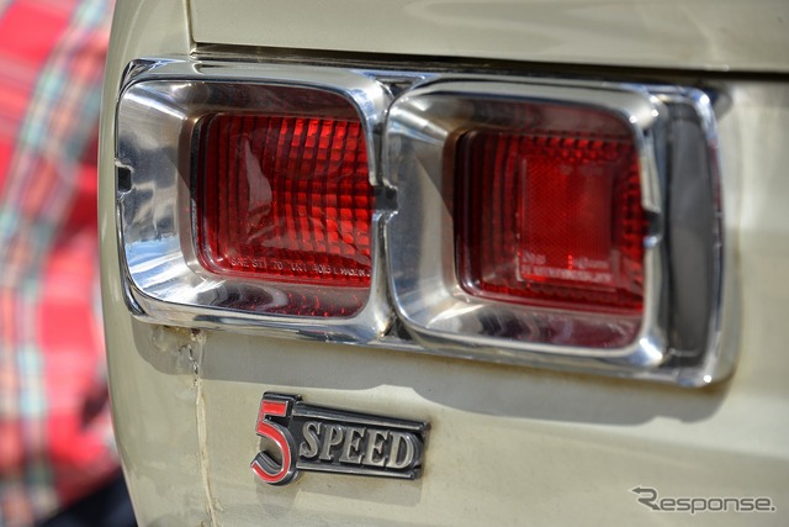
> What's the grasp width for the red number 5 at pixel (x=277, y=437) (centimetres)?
1.8 cm.
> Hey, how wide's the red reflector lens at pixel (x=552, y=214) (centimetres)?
10.0 cm.
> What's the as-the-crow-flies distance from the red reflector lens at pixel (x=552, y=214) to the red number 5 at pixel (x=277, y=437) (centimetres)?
19.2 cm.
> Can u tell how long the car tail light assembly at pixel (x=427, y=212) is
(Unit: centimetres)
28.7 cm.
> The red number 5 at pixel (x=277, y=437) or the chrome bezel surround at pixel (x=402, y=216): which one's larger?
The chrome bezel surround.
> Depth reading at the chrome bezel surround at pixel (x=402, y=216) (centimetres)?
90.1 cm.
